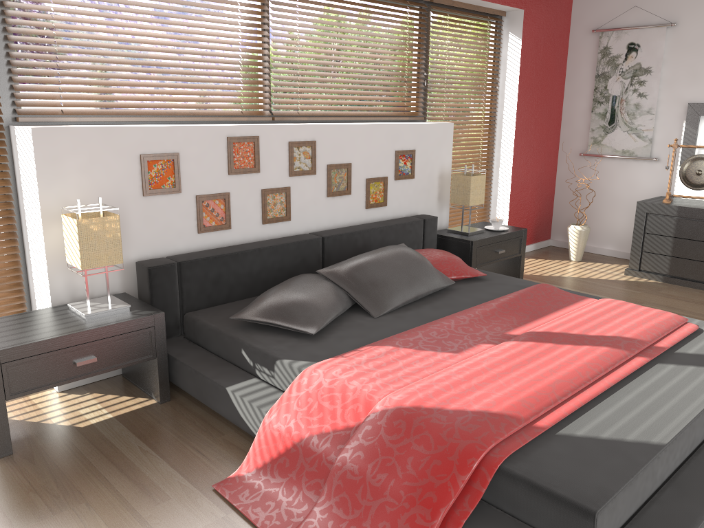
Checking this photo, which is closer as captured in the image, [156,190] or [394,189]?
[156,190]

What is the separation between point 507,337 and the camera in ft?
8.70

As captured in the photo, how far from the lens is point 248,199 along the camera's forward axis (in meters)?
3.38

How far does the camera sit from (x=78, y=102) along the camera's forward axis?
9.66 feet

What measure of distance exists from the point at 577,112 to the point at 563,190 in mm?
737

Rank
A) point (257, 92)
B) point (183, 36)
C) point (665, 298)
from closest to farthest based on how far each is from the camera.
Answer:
1. point (183, 36)
2. point (257, 92)
3. point (665, 298)

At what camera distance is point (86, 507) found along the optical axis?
2.02m

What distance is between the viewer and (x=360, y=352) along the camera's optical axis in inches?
96.6

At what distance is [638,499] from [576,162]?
4516 millimetres

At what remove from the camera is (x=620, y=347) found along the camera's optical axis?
98.2 inches

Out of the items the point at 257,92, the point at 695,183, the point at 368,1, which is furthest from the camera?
the point at 695,183

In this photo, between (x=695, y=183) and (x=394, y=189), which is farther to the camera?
(x=695, y=183)

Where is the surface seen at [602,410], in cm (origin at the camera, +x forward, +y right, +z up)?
(207, 85, -50)

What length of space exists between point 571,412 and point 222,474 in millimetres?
1244

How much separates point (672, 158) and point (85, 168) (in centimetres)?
424

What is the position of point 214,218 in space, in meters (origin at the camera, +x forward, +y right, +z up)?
(3.25, -0.73, 0.24)

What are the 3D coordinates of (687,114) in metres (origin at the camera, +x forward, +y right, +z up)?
(4.98, 2.74, 1.22)

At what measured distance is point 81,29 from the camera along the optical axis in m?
2.88

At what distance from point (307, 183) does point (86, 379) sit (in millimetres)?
1618

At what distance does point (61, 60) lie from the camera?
2902 mm

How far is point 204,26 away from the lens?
3306 millimetres

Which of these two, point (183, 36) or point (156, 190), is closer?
point (156, 190)

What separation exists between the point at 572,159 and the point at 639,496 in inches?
179
